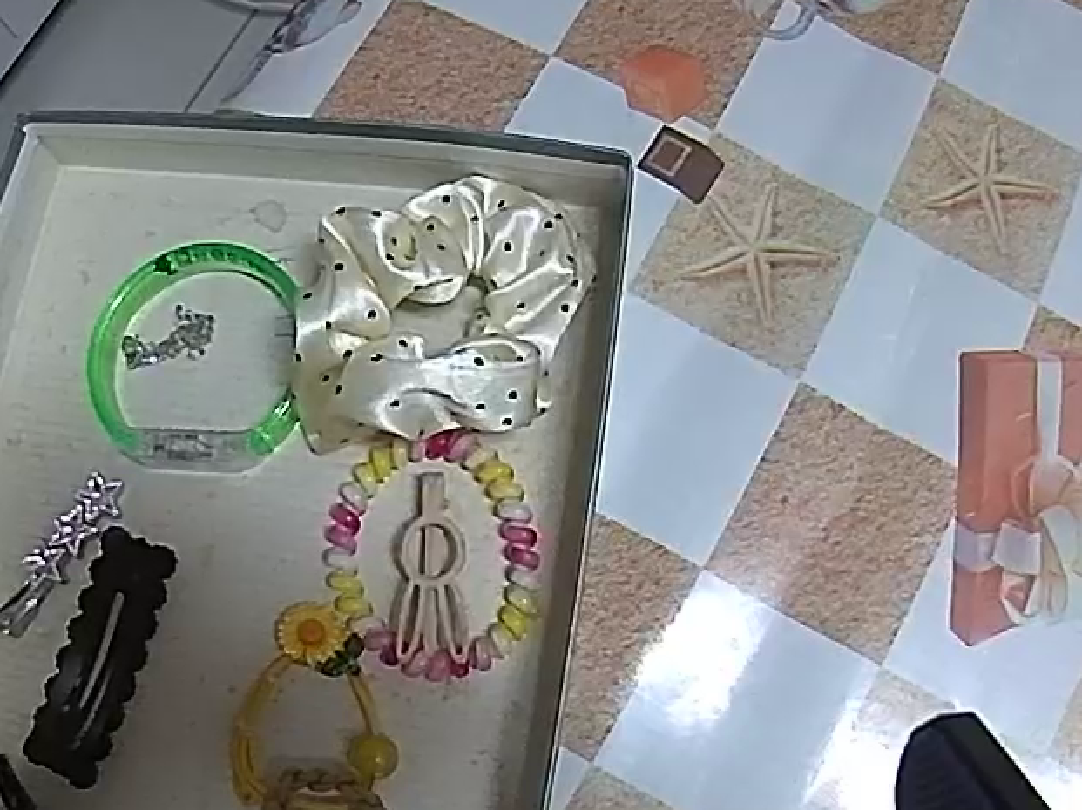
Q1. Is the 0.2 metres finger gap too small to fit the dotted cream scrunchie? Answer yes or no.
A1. no

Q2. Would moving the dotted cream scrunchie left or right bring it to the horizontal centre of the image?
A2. right

